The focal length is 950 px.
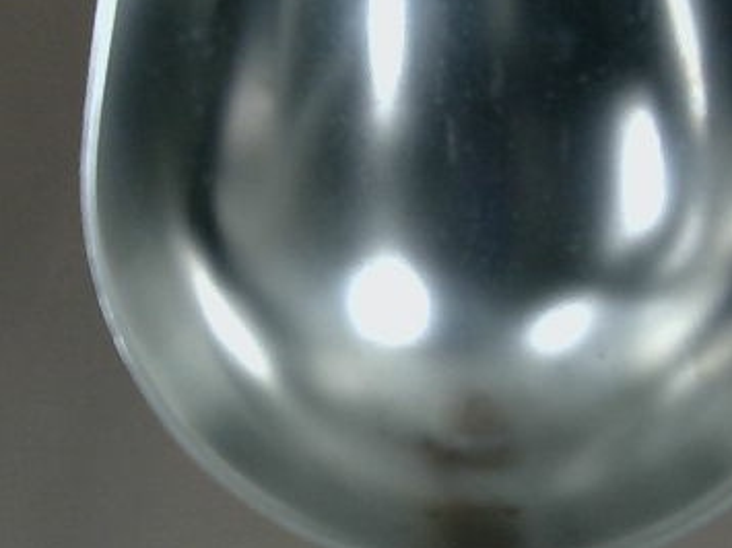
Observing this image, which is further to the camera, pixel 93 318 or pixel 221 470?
pixel 93 318

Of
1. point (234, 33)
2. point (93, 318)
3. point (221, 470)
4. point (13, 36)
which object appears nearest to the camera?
point (221, 470)

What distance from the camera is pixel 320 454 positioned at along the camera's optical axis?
12.7 centimetres

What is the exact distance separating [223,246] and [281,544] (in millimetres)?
312

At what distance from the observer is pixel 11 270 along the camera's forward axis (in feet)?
1.21

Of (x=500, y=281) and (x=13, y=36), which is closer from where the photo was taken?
(x=500, y=281)

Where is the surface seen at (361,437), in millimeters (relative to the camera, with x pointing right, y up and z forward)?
(-1, -22, 128)

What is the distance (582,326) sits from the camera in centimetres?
13.4

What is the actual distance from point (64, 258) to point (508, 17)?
260 millimetres

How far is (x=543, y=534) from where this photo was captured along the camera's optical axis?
120mm

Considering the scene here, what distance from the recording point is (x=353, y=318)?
136mm

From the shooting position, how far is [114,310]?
0.442 feet

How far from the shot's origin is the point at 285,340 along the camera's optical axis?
135 millimetres

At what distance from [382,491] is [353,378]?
1.7cm

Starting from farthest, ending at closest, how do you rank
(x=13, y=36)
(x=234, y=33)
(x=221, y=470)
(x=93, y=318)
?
(x=93, y=318)
(x=13, y=36)
(x=234, y=33)
(x=221, y=470)

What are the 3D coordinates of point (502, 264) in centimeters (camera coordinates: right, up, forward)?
(2.0, 0.1, 13.9)

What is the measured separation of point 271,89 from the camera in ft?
0.49

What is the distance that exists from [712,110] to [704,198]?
15 millimetres

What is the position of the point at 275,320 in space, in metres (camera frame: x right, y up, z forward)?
(-0.013, -0.007, 0.136)

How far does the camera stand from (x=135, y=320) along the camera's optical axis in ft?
0.44

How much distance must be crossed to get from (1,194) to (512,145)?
26.3cm

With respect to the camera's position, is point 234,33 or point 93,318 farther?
point 93,318

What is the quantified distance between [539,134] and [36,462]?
321 millimetres
